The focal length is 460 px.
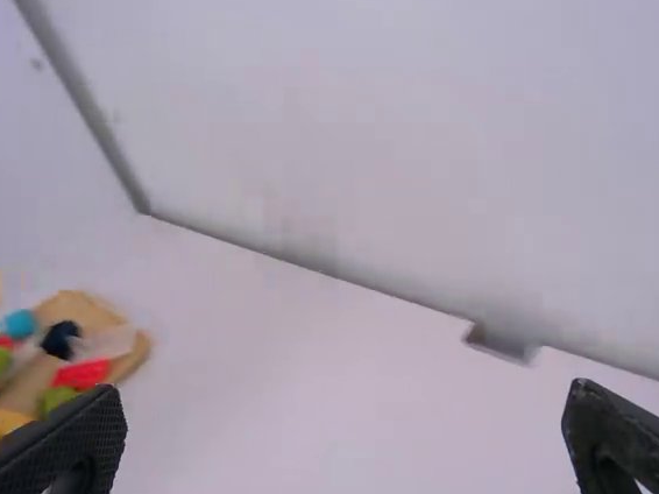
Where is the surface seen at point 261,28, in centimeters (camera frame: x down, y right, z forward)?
(-21.4, -6.7, 44.3)

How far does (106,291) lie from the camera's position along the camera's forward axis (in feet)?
2.320

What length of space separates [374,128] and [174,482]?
1.202 ft

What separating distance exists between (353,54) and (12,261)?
0.689 m

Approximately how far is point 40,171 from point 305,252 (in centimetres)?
49.2

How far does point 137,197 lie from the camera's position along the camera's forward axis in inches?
36.34

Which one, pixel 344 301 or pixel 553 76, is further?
pixel 344 301

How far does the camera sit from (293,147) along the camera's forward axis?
0.522 metres

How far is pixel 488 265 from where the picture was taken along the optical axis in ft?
1.430

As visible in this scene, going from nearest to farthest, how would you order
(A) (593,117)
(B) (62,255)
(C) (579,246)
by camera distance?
(A) (593,117), (C) (579,246), (B) (62,255)

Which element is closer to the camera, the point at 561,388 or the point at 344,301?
the point at 561,388

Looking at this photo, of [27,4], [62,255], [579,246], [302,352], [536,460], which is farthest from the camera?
[62,255]

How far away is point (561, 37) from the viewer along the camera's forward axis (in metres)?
0.281

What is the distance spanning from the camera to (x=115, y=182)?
34.56 inches

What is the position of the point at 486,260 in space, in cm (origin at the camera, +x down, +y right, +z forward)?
(1.3, 15.0, 43.4)

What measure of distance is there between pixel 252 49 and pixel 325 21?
111 mm

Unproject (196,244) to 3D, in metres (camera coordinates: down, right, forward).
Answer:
(-0.005, -0.219, 0.755)

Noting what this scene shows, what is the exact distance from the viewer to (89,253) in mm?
834

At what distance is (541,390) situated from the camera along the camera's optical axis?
38.2 centimetres

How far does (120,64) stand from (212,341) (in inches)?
17.11

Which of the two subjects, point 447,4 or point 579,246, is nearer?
point 447,4

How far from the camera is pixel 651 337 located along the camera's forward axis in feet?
1.201

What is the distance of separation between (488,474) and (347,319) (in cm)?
22.1
